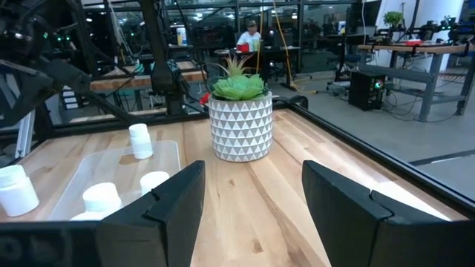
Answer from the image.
> Could you work out the full three-part move from my fingertips to the bottle at x=18, y=197 in centimetres?
left 33.9, then down 16.3, then forward 20.7
